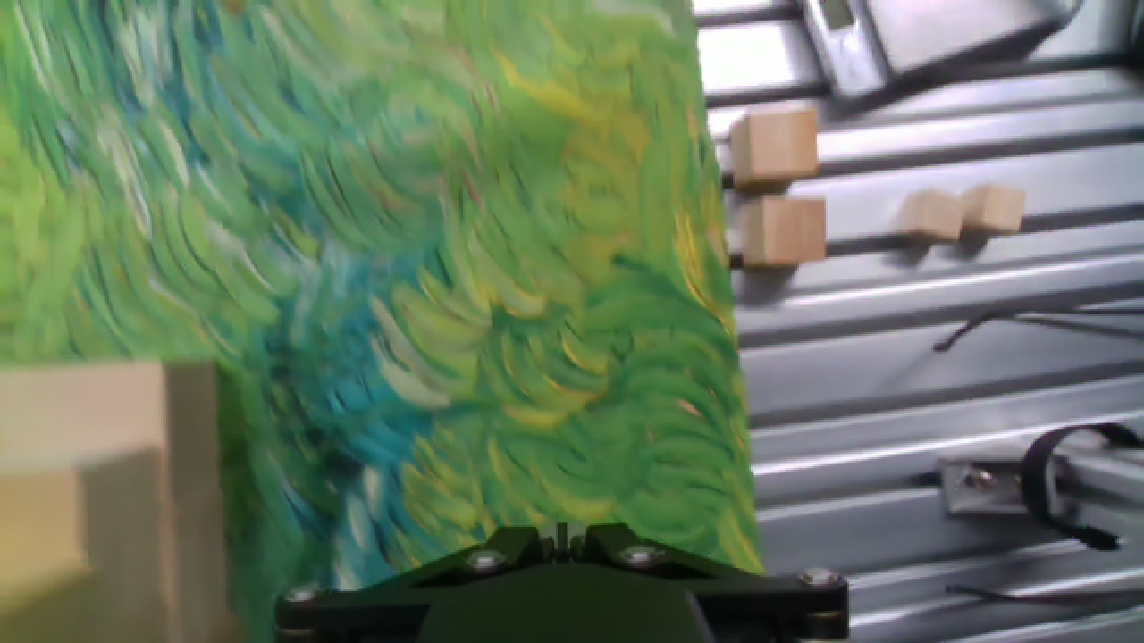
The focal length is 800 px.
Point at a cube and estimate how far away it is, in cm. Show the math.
Pixel: (994, 202)
Edge pixels: (993, 184), (993, 233)
Size in the image = 233 - 184 = 49 px
Physical size ≈ 2.3 cm
Distance = focal length · physical size / size in the image = 800 · 2.3 / 49 = 37.6 cm
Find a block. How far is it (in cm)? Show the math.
Pixel: (780, 222)
Edge pixels: (740, 232), (824, 232)
Size in the image = 824 - 740 = 84 px
Physical size ≈ 3.9 cm
Distance = focal length · physical size / size in the image = 800 · 3.9 / 84 = 37.1 cm
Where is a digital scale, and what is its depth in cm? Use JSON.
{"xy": [883, 38], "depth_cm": 38.3}
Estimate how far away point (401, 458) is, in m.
0.370
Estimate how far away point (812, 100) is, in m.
0.400
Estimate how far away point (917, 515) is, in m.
0.400
